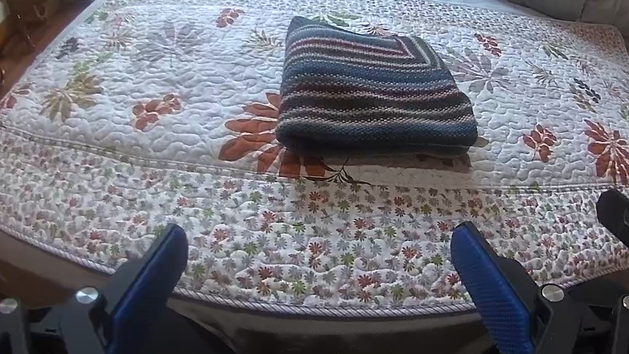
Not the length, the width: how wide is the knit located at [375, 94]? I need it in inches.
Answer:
Maybe 9.9in.
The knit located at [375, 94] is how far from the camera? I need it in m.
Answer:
Its depth is about 0.410m.
